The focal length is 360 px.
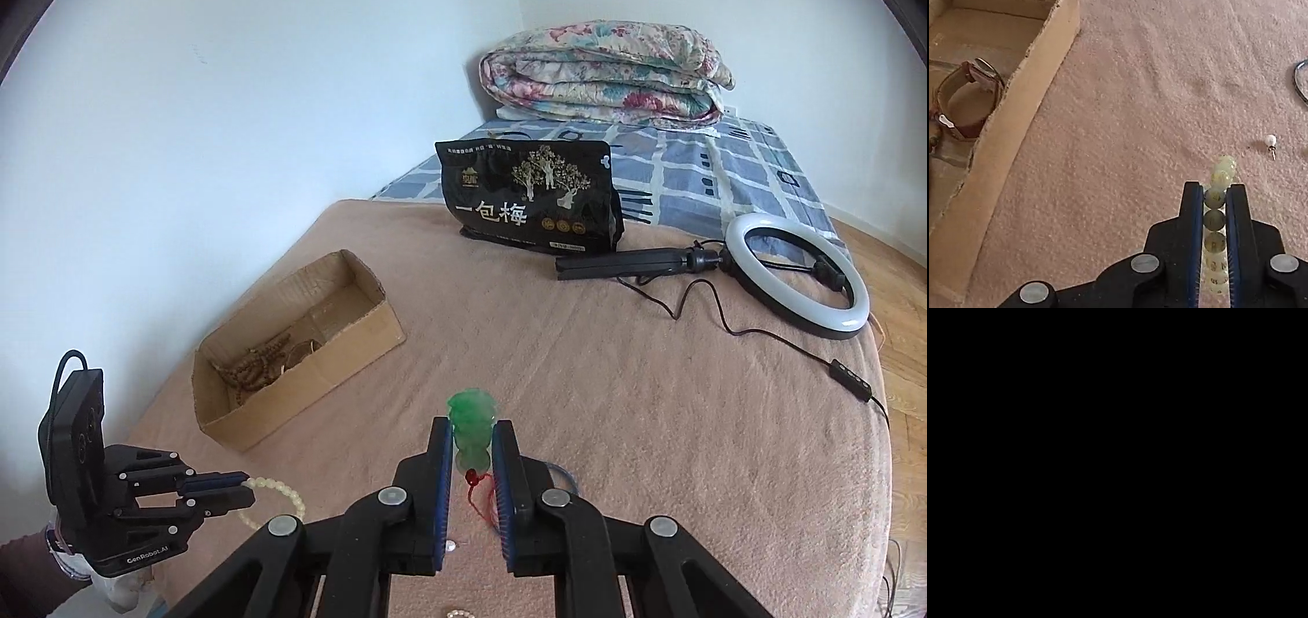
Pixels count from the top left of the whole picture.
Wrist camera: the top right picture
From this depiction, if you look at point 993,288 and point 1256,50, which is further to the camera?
point 1256,50

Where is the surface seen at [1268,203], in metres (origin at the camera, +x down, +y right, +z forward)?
(0.035, 0.096, 0.217)

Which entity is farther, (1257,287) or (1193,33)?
(1193,33)

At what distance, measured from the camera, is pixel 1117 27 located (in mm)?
312

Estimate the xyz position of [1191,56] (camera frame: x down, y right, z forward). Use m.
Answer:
(-0.084, 0.061, 0.291)

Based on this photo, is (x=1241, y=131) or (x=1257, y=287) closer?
(x=1257, y=287)

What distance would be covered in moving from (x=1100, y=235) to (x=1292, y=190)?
0.426 feet

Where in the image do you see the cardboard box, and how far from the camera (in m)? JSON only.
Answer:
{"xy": [1008, 109], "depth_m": 0.201}

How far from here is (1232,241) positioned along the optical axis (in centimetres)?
9.1

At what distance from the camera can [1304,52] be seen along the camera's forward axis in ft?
0.96

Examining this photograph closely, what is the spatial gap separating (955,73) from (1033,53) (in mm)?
86

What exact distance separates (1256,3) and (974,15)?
0.30 m

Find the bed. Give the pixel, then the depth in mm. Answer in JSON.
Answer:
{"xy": [1181, 39], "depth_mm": 301}

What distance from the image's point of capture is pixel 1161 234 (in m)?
0.10

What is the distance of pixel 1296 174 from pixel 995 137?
19.7cm

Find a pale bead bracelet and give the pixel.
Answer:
(1220, 178)

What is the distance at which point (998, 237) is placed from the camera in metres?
0.21

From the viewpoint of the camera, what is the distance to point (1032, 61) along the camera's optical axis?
0.711 ft

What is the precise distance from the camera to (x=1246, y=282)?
77 millimetres

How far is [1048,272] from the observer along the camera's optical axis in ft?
0.66
